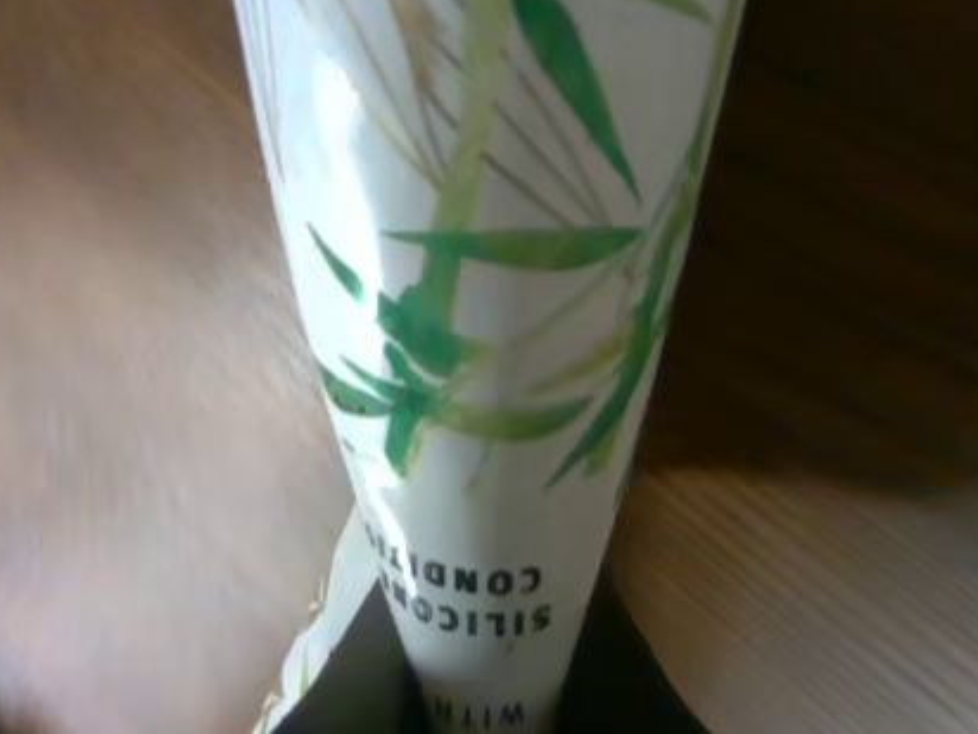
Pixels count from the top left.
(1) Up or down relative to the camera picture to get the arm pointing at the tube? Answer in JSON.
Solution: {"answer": "up"}
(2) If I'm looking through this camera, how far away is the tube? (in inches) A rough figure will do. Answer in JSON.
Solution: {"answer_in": 2}
